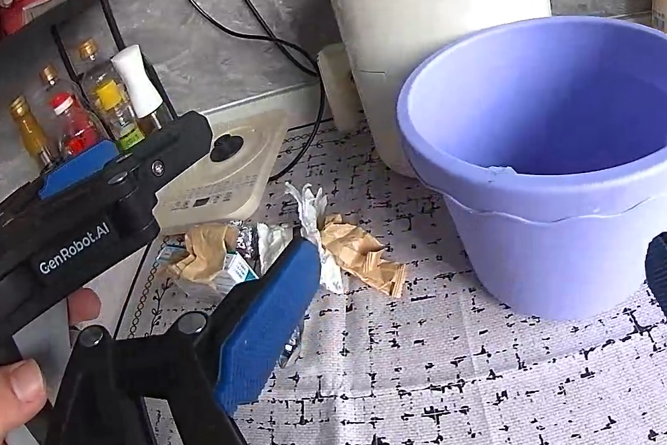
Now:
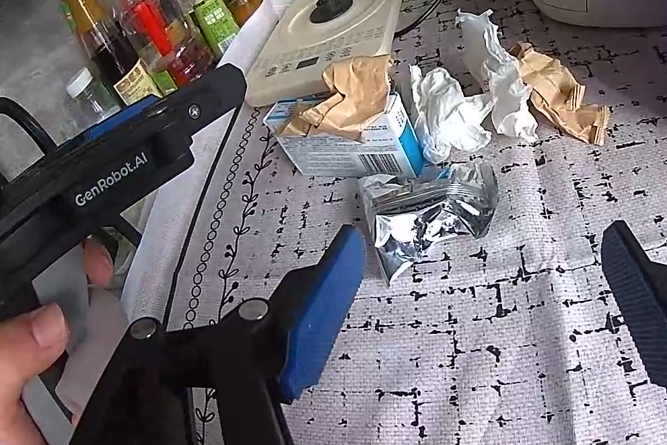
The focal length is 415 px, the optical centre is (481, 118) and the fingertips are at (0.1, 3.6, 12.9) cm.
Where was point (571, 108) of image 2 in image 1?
[368, 268]
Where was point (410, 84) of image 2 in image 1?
[256, 240]
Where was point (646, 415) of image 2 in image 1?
out of view
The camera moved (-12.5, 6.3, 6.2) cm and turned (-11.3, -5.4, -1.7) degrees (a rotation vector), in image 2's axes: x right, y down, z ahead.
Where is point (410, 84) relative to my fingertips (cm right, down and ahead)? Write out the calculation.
Match in image 1: (256, 240)
Lens distortion: too large to triangulate
Depth by eye ≈ 31.4 cm
Right of the camera = (x - centre x) · depth / focal length = (410 - 481) · 31.4 / 415 = -5.4 cm
Down from the camera = (y - centre y) · depth / focal length = (84 - 118) · 31.4 / 415 = -2.6 cm
From the fingertips = (right, down, depth) - fingertips = (-5.4, -2.6, 31.4) - (0.1, 3.6, 12.9) = (-5.5, -6.2, 18.5) cm
Would closing now pinch that exact spot? no
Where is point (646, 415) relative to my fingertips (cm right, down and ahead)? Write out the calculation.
Match in image 1: out of view, so can't triangulate
Depth by eye ≈ 15.2 cm
Right of the camera ≈ 8.1 cm
Down from the camera ≈ 14.6 cm
From the fingertips = (right, down, depth) - fingertips = (8.1, 14.6, 15.2) - (0.1, 3.6, 12.9) = (8.0, 11.0, 2.3) cm
Would closing now pinch that exact spot? no
